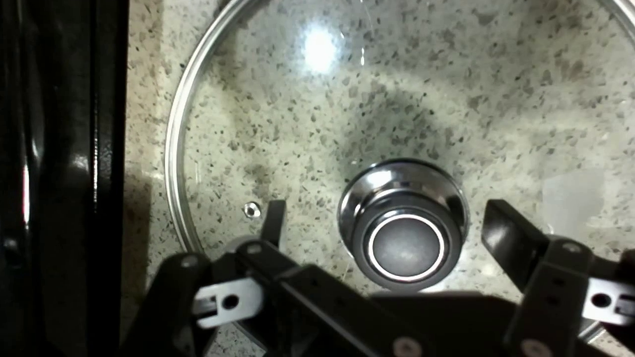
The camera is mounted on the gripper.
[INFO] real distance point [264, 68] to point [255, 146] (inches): 1.7
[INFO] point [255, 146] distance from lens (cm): 20.7
